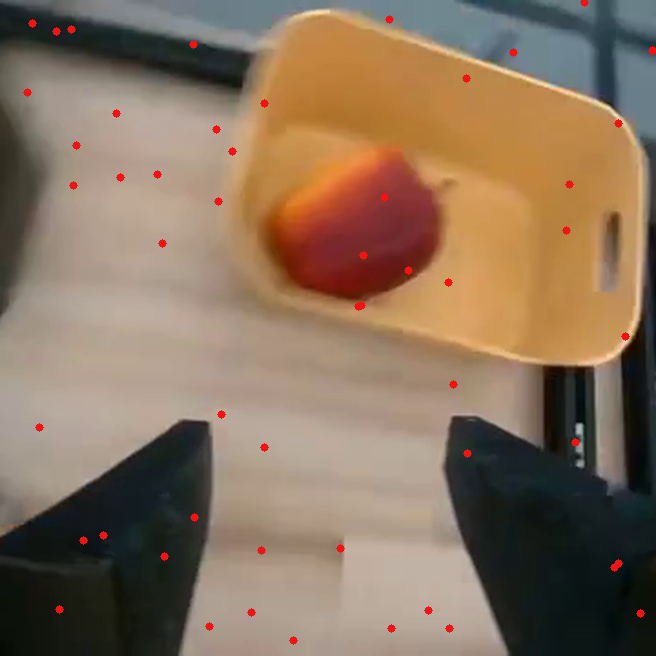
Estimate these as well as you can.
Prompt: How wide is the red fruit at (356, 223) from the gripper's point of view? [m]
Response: 0.081

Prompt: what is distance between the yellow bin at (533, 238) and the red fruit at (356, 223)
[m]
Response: 0.138

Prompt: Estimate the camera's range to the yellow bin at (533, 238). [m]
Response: 0.358

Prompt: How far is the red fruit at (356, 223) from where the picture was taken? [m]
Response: 0.285

